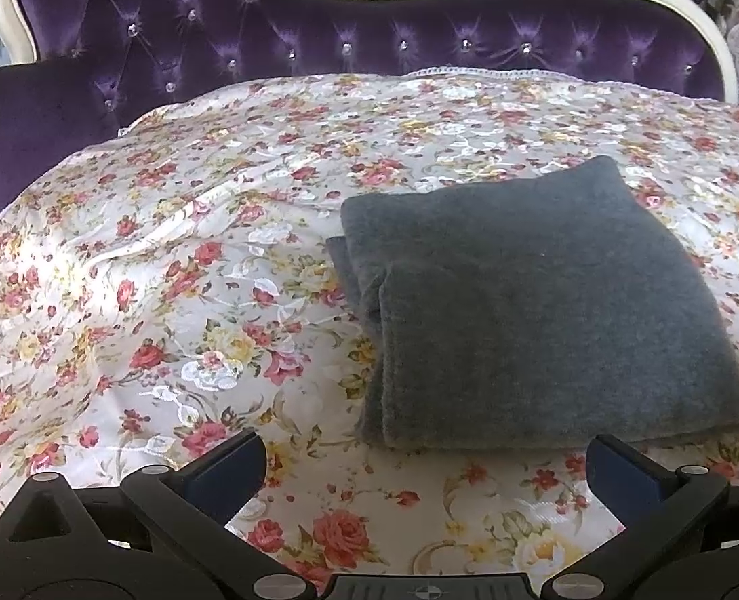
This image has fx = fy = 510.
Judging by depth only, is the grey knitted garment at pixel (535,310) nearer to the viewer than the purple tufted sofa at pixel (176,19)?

Yes.

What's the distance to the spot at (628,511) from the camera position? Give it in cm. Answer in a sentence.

The distance between the lens and the spot at (628,511) is 10.3 cm.

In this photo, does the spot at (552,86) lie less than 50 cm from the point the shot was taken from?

No.

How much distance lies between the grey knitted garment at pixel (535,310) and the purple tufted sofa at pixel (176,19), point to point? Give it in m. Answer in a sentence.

Taking depth into account, the grey knitted garment at pixel (535,310) and the purple tufted sofa at pixel (176,19) are 0.751 m apart.

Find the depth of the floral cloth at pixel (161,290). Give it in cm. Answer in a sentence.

From where the picture was taken, the floral cloth at pixel (161,290) is about 33.6 cm away.

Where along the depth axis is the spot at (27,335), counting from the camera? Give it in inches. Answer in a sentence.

The spot at (27,335) appears at a camera distance of 14.8 in.

